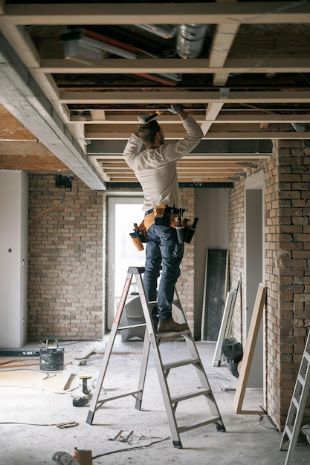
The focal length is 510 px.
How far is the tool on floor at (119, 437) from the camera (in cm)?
450.8
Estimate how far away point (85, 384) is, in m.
5.727
